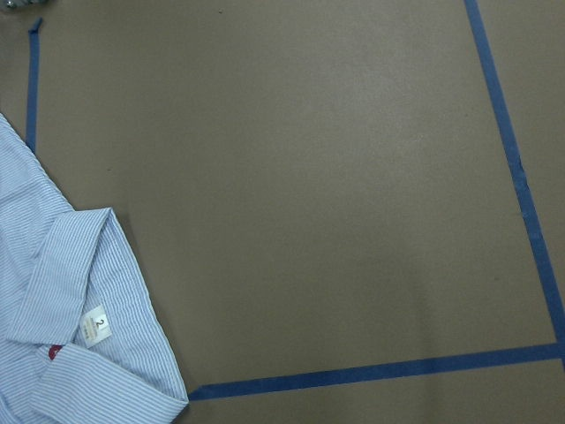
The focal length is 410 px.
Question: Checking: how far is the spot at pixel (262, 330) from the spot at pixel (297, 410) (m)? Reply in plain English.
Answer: distance from the spot at pixel (262, 330) to the spot at pixel (297, 410) is roughly 0.059 m

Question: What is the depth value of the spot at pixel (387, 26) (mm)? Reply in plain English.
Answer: The range from the camera to the spot at pixel (387, 26) is 347 mm.

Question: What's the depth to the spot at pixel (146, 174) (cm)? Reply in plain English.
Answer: The spot at pixel (146, 174) lies at roughly 34.2 cm from the camera.

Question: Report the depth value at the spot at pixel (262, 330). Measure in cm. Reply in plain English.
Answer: The spot at pixel (262, 330) sits 29.9 cm from the camera.

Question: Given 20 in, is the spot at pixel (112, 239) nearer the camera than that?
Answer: yes

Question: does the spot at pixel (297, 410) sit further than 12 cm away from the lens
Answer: yes

